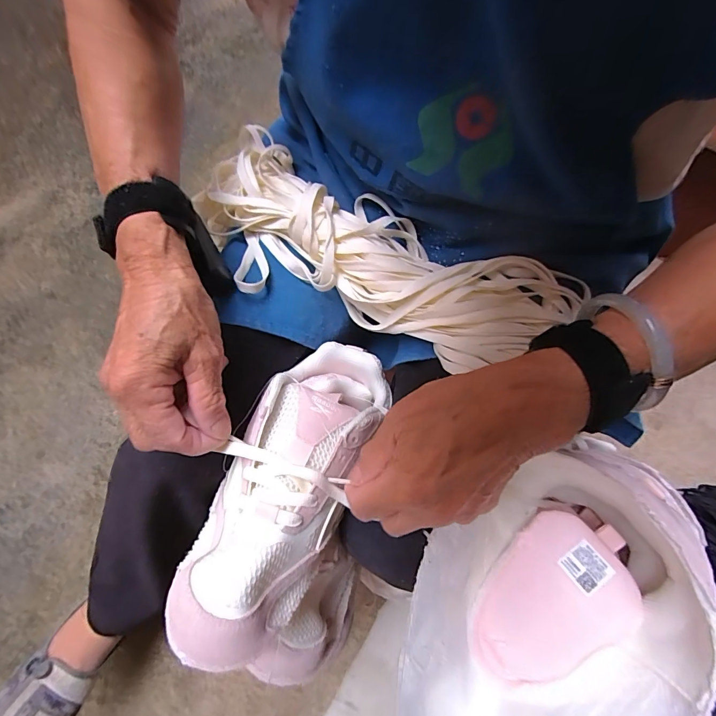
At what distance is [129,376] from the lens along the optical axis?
0.215 meters

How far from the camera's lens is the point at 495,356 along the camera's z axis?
0.292 metres

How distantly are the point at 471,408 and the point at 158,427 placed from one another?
0.175 meters

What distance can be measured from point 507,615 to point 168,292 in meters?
0.291

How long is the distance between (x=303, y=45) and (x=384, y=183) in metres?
0.100

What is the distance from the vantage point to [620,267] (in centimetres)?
32.9

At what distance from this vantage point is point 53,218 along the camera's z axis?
2.836 ft

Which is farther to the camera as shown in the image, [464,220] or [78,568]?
[78,568]

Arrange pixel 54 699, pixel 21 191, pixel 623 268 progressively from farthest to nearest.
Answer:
pixel 21 191
pixel 54 699
pixel 623 268

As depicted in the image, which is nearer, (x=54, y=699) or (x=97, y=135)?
(x=97, y=135)

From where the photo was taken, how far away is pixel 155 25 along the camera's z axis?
0.272 meters

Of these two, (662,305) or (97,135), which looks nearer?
(662,305)

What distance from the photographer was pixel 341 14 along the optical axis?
21.8 centimetres

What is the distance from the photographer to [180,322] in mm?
228

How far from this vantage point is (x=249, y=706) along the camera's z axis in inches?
21.38

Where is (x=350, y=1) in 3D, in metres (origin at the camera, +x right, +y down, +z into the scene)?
(-0.004, -0.192, 0.212)

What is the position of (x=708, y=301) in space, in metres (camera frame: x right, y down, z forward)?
(0.170, -0.028, 0.191)

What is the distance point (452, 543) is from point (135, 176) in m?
0.310

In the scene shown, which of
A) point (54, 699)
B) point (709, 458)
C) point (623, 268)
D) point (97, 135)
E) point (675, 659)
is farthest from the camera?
point (709, 458)

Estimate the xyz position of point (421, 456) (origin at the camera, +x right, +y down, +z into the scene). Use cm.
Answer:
(3.3, 5.2, 20.7)

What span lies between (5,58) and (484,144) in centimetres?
153.4

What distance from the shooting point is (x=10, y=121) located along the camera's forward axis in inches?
39.15

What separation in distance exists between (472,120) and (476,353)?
15.6 cm
